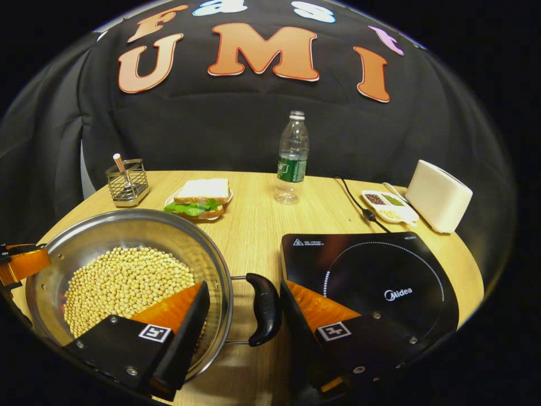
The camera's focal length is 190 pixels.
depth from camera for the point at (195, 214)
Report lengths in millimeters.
About 300 mm from the camera.
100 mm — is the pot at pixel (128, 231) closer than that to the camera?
no
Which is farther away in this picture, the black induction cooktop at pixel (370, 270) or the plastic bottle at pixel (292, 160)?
The plastic bottle is farther.
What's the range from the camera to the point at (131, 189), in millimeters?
It's 321 mm away.
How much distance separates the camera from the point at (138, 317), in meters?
Maybe 0.062 m.
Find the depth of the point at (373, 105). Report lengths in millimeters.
Roughly 469 mm from the viewpoint.
